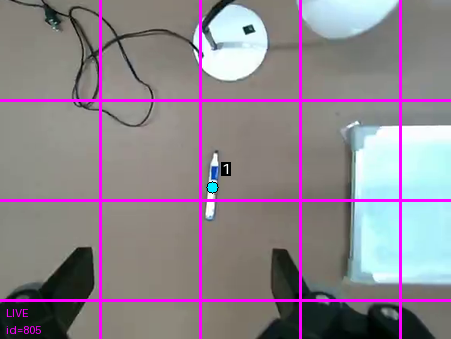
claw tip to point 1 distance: 43.5cm
